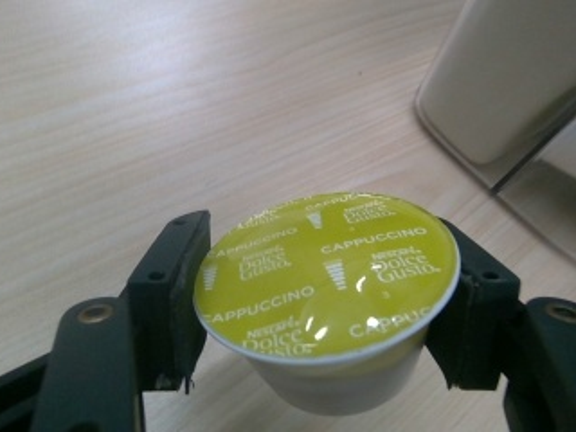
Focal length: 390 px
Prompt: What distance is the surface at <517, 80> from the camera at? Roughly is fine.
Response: 18 cm

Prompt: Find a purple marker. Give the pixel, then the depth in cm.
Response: Not in frame

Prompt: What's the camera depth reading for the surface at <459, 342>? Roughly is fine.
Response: 7 cm

